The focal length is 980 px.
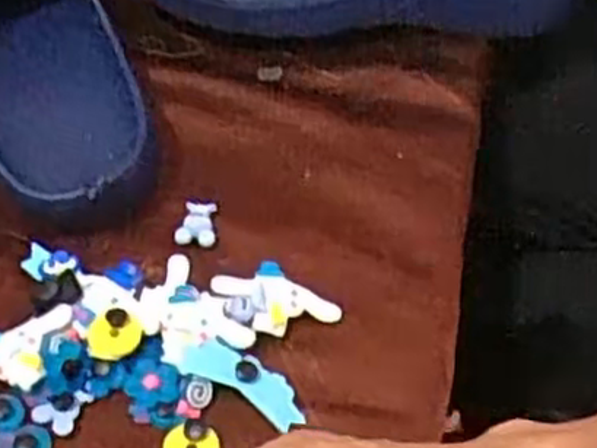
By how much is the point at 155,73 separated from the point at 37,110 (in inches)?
3.55

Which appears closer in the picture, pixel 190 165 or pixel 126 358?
pixel 126 358

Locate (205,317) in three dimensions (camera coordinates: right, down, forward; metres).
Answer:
(-0.045, 0.045, 0.466)

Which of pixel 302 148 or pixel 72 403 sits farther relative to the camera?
pixel 302 148

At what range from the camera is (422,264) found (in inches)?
19.94

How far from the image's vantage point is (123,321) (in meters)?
0.46

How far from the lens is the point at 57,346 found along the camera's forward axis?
17.66 inches

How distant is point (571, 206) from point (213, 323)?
14.07 inches

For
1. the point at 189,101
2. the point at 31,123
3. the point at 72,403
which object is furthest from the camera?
the point at 189,101

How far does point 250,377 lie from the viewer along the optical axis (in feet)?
1.49

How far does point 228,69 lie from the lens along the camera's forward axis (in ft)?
1.94

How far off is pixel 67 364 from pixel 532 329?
440mm

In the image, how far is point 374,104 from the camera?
0.57m

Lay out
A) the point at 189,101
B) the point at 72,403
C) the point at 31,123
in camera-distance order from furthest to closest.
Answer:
the point at 189,101
the point at 31,123
the point at 72,403

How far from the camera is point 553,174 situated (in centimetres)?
70.7

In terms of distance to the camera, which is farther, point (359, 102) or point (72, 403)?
point (359, 102)

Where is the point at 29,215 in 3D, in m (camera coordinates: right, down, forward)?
(-0.141, -0.004, 0.517)

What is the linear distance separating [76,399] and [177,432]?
51mm

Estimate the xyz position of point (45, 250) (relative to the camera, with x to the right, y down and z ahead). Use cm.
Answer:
(-12.7, 1.3, 49.3)

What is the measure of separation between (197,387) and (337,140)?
0.17 m

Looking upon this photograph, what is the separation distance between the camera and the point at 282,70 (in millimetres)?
592

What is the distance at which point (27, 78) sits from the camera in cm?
51.2

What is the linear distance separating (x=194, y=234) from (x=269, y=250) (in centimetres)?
3.9
